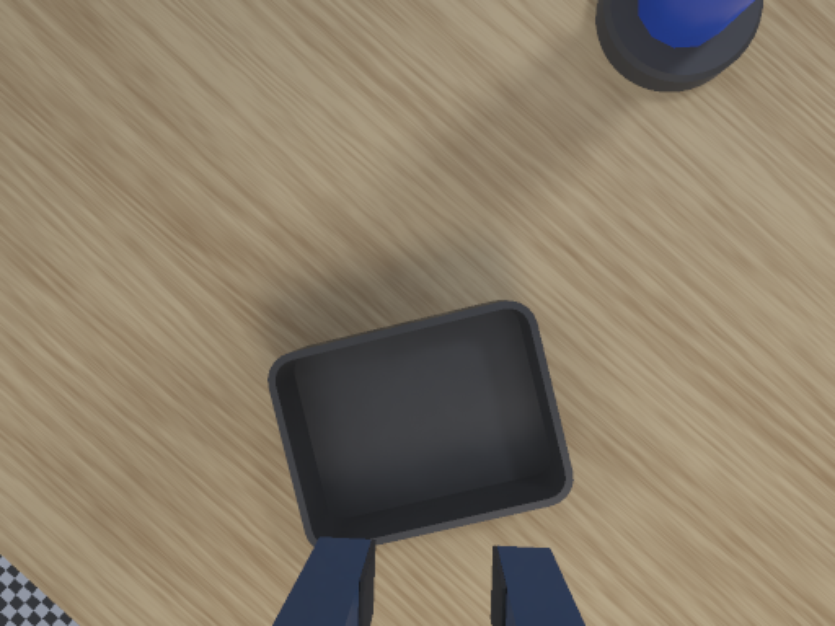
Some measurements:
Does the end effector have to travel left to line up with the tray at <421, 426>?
yes
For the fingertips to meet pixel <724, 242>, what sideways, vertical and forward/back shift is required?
17.3 centimetres to the right; 10.6 centimetres up; 21.9 centimetres forward
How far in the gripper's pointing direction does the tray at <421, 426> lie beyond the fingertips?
21.8 centimetres
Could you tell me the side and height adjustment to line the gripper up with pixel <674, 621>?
14.6 centimetres to the right; 12.8 centimetres down
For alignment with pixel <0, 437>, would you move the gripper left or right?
left
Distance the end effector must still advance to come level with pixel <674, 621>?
22.5 centimetres
